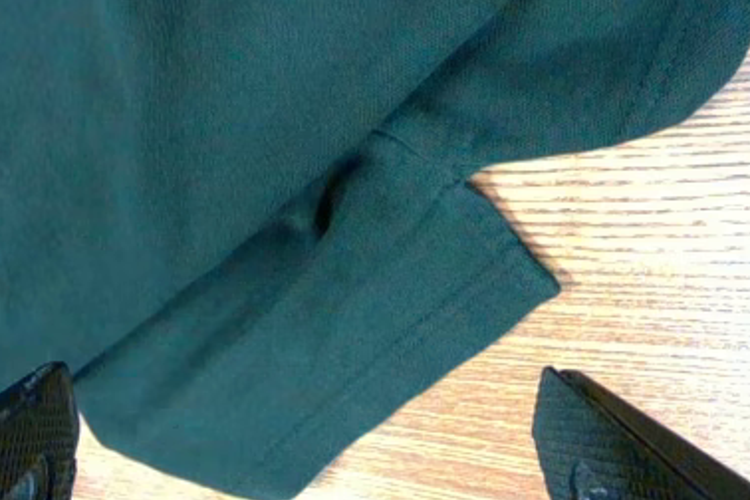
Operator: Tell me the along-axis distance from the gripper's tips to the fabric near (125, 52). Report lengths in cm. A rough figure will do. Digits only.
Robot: 15
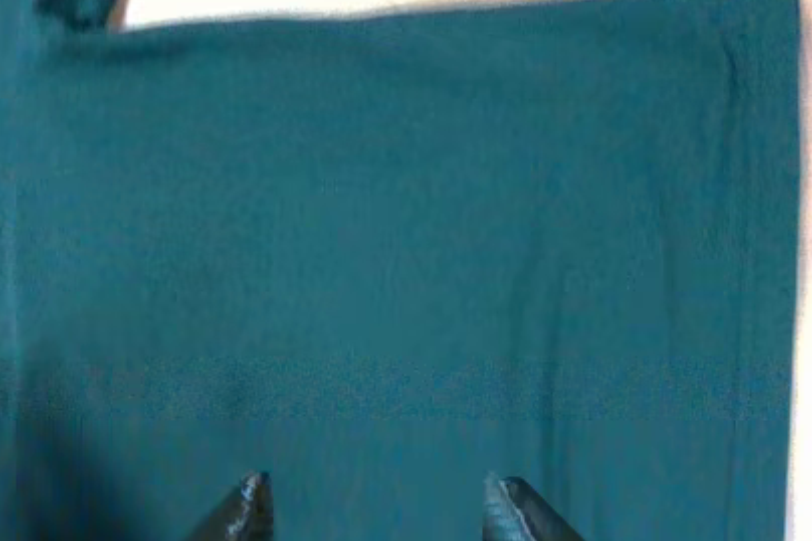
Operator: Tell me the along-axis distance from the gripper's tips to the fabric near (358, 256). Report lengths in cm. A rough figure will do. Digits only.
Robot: 21
